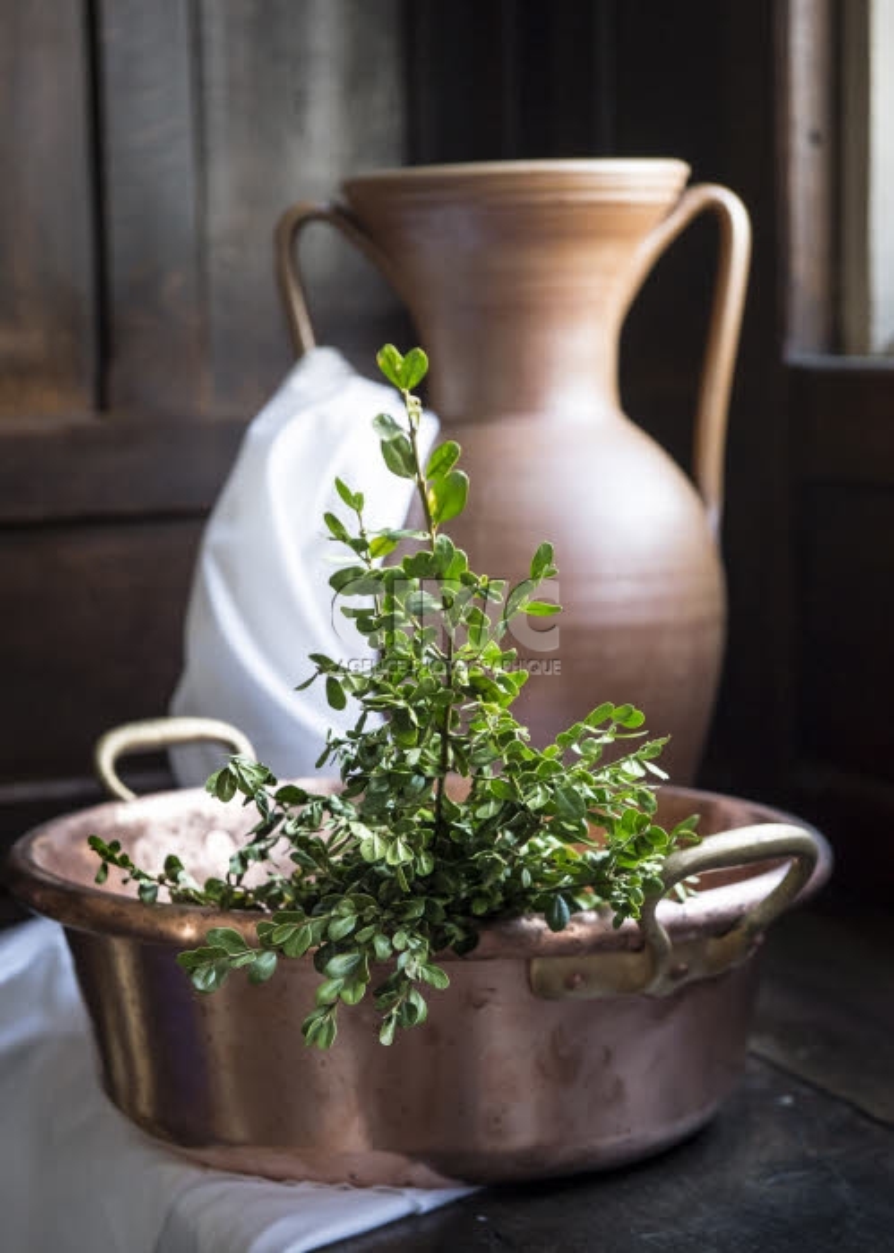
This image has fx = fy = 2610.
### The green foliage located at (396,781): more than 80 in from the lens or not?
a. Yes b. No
b.

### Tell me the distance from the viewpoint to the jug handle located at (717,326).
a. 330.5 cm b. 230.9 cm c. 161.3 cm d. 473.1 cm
c.

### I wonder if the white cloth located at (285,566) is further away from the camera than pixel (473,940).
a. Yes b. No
a.

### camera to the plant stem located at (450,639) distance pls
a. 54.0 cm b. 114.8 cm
b.

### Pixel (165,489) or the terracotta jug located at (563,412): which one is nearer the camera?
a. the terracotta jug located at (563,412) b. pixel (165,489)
a.

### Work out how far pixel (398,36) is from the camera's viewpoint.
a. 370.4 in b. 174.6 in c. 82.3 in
c.

